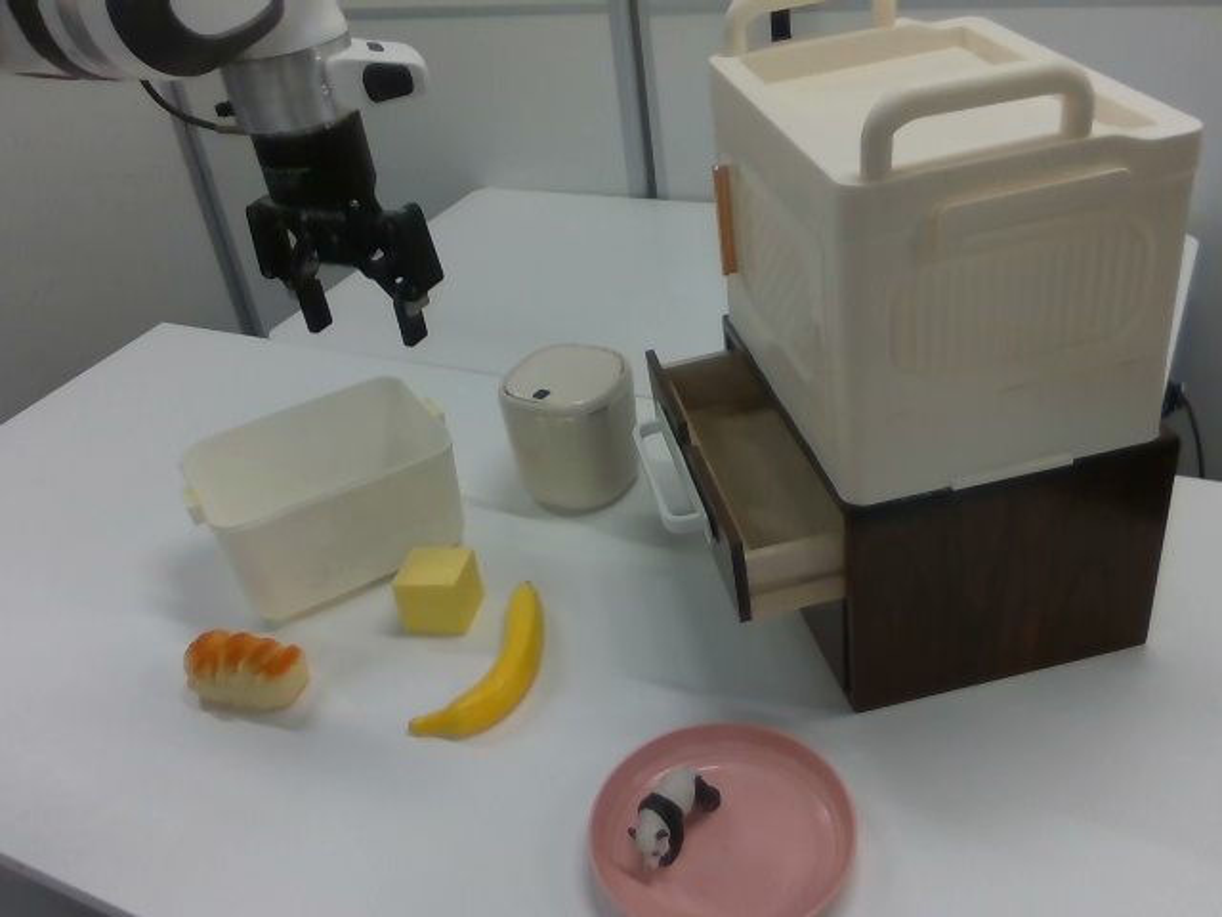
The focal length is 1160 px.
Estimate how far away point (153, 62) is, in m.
0.650
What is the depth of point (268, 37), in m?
0.715
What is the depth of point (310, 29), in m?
0.727
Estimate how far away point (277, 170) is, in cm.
77.4
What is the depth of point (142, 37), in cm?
63.6
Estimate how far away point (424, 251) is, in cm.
81.0
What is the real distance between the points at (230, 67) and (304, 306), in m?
0.196
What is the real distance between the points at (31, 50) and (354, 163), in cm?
20.0
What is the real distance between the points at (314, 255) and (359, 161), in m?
0.088
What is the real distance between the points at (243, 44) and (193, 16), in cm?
4.6
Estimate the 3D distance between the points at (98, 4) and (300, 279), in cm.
26.5
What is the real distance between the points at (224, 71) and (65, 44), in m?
0.102
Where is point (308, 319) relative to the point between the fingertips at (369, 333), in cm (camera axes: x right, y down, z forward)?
-4.8, -1.1, 0.6
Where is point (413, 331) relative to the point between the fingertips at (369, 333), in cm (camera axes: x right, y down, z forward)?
3.9, 0.2, -3.5
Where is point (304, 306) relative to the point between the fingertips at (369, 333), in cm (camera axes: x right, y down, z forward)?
-4.9, -2.0, 0.0
